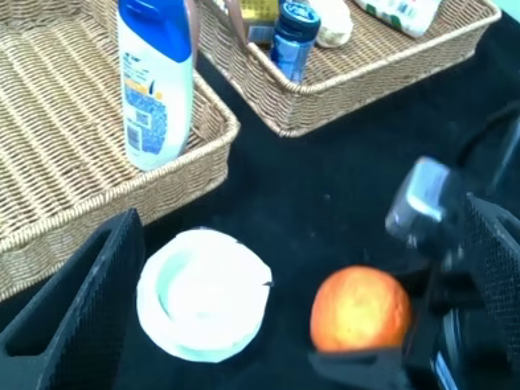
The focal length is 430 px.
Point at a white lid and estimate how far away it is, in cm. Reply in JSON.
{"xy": [203, 291], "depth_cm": 34.4}
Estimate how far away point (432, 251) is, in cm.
21.2
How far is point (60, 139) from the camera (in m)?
0.40
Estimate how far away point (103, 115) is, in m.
0.43
